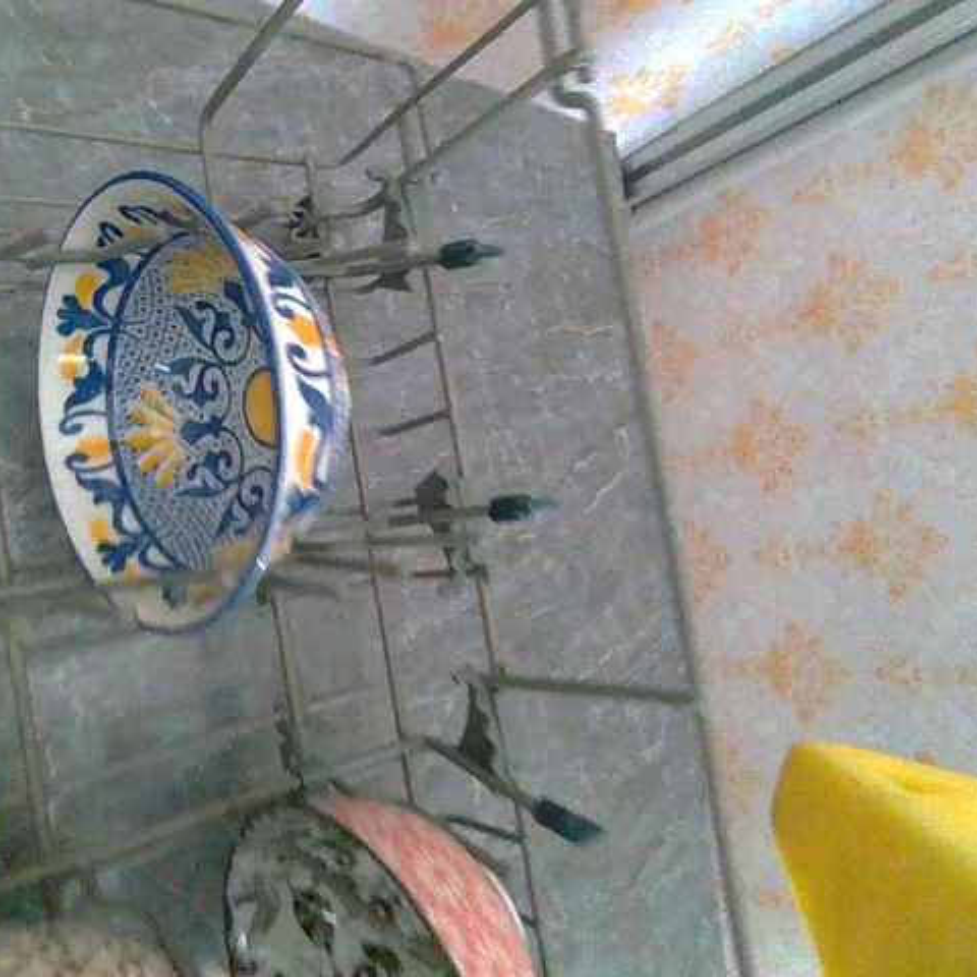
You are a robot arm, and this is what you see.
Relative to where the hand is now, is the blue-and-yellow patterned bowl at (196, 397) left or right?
Left
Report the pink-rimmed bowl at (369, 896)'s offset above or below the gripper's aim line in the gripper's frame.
Down by 6.9 inches
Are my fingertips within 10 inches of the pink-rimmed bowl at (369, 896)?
Yes
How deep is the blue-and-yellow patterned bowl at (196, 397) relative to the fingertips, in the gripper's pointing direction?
About 7.1 inches
